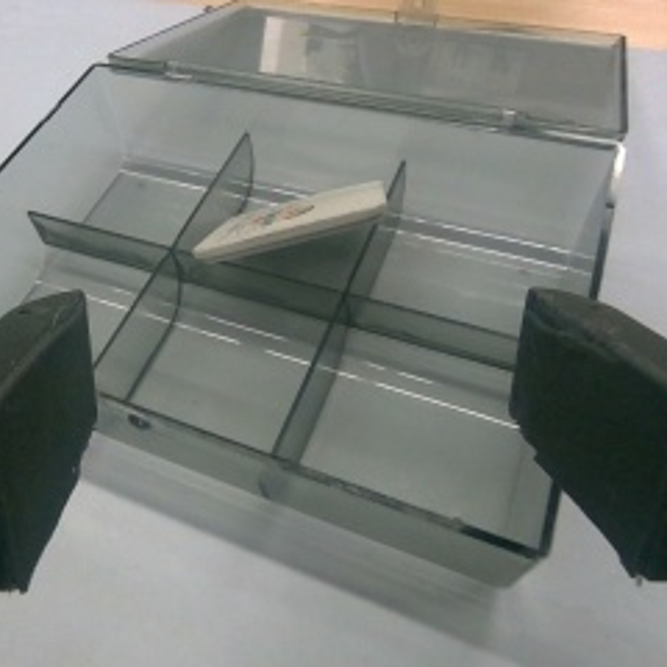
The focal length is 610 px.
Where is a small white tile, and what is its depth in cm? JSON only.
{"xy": [293, 218], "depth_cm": 18.0}
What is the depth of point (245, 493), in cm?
17.3
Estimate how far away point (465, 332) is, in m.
0.164
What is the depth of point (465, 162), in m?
0.197
